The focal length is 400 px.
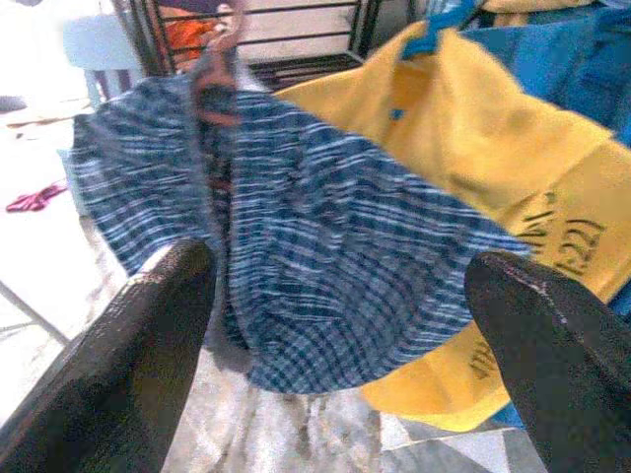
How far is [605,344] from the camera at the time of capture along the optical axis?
0.060 meters

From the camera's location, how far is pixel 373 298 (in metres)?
0.339

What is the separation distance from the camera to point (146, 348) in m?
0.064

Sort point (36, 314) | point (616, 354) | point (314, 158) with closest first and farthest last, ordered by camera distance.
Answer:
point (616, 354) < point (314, 158) < point (36, 314)

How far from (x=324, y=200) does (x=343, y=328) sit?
0.149m

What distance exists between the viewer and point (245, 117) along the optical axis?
0.259 m

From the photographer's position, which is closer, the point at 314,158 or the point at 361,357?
the point at 314,158

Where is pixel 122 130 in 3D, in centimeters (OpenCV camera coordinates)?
(-15.4, -8.3, 31.1)

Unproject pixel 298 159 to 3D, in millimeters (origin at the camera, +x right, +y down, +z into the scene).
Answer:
(-14, -52, 270)

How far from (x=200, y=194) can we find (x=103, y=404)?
26.7 cm

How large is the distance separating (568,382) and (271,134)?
0.230m

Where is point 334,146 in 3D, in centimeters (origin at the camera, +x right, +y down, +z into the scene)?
(1.0, -5.8, 25.7)

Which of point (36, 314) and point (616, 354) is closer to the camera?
point (616, 354)

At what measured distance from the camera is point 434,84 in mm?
283

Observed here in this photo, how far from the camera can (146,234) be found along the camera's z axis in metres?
0.384

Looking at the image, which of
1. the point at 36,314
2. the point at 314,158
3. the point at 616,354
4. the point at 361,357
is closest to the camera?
the point at 616,354

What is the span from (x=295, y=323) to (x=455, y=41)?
273 mm

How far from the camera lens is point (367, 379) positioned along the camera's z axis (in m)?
0.394

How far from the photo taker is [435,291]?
0.988ft

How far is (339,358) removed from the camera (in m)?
0.400

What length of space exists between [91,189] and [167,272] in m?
0.363

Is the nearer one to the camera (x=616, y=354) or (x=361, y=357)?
(x=616, y=354)

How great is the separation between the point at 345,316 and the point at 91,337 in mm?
321
